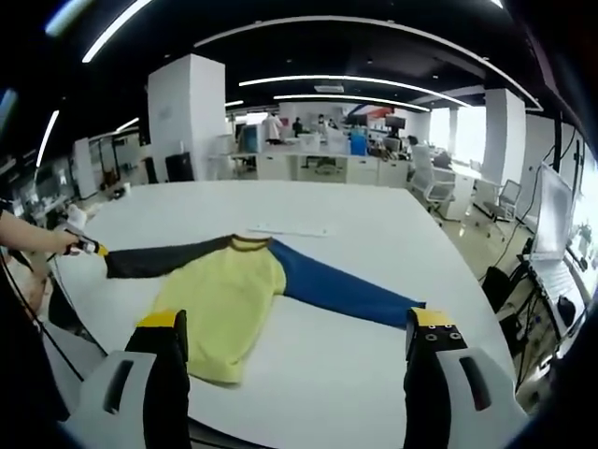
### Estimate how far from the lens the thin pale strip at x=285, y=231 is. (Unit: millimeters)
658 millimeters

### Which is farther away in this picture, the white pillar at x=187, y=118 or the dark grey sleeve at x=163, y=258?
The white pillar

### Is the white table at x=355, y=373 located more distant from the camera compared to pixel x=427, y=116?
No

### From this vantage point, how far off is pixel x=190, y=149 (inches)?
98.8 inches

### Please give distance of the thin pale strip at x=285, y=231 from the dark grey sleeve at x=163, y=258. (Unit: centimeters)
40.8 centimeters

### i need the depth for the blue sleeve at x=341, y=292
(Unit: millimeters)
409 millimeters

